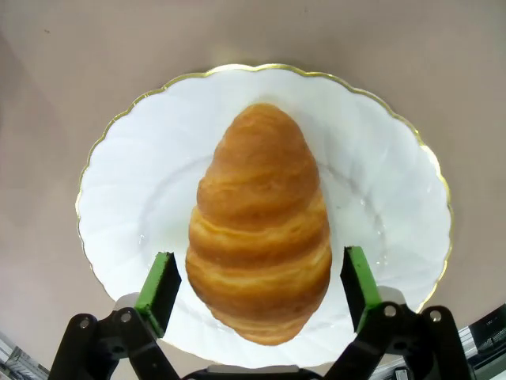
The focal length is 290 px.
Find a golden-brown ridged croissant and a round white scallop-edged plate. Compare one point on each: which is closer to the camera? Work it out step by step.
Golden-brown ridged croissant: pixel (260, 229), depth: about 10.4 cm
Round white scallop-edged plate: pixel (379, 182), depth: about 12.8 cm
Depths: 10.4 < 12.8
Answer: golden-brown ridged croissant
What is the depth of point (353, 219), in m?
0.140
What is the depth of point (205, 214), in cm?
11.0
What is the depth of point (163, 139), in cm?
13.0
